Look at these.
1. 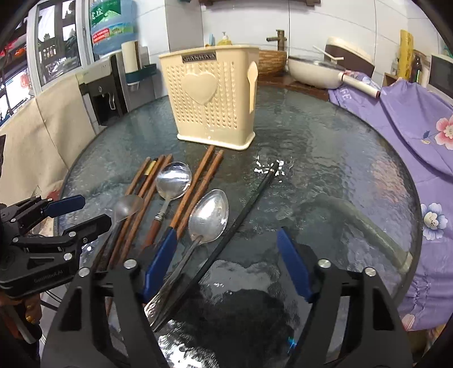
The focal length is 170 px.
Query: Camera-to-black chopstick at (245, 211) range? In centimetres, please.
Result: It's 18.4 cm away.
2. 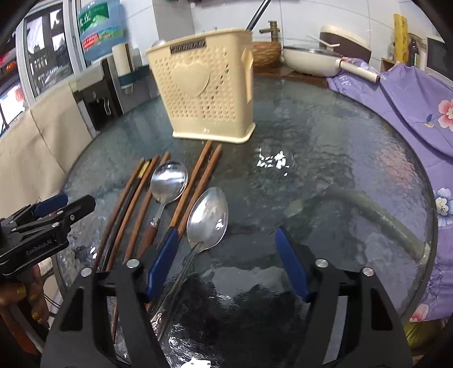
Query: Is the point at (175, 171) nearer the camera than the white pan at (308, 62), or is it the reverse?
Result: Should be the point at (175, 171).
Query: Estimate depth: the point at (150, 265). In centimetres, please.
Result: Close to 7.3 cm.
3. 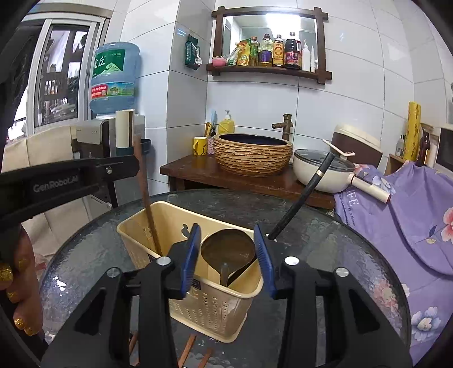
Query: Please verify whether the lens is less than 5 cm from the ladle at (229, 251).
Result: no
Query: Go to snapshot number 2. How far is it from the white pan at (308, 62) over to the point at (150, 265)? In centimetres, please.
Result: Close to 77.5 cm.
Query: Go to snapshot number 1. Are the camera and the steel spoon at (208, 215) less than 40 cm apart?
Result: yes
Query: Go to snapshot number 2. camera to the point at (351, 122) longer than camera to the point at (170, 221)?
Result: yes
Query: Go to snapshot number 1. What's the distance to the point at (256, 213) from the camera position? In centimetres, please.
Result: 18.4 cm from the camera.
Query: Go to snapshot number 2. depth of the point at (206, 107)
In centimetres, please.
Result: 22.2 cm or so.
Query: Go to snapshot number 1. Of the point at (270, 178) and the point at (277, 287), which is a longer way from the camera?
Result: The point at (270, 178) is further away.
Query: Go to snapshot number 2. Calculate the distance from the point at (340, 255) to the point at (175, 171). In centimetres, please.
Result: Best guess: 18.4 cm.
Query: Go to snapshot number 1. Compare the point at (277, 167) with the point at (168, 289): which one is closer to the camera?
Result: It looks like the point at (168, 289) is nearer.
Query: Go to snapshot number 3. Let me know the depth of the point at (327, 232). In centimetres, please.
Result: 39.8 cm or so.
